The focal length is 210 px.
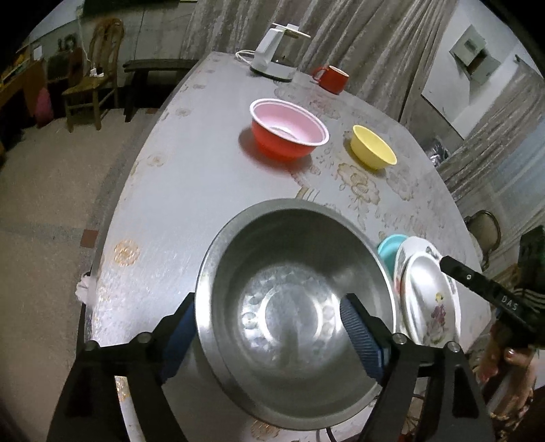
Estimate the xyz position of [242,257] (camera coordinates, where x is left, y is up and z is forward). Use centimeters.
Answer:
(2.2, -1.6, 16.2)

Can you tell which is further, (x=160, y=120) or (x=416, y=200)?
(x=416, y=200)

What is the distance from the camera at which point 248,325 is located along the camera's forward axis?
16.3cm

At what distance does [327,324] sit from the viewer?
186 mm

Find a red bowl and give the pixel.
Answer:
(290, 133)

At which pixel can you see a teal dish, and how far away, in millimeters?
(388,246), 262 millimeters

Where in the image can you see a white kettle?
(272, 54)

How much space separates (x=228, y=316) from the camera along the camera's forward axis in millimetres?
152

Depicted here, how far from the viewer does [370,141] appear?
39.5 centimetres

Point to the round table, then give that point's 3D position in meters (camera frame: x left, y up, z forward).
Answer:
(187,203), at (0.085, 0.034, 0.200)

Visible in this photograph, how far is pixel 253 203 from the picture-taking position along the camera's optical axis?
0.228 metres

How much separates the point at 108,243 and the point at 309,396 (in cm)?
21.8

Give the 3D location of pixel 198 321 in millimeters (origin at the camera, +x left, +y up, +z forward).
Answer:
(39, -46, 103)

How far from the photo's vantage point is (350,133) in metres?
0.425

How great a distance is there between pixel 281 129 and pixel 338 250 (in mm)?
222

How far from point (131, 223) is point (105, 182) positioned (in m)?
1.267

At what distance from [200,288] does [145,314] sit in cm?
7.6

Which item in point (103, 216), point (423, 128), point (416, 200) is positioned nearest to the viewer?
point (416, 200)

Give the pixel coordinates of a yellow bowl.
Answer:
(373, 147)

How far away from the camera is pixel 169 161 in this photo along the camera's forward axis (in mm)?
217

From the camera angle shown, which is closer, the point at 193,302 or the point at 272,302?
the point at 193,302

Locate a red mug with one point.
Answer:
[332,78]

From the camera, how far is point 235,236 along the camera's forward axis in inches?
5.51
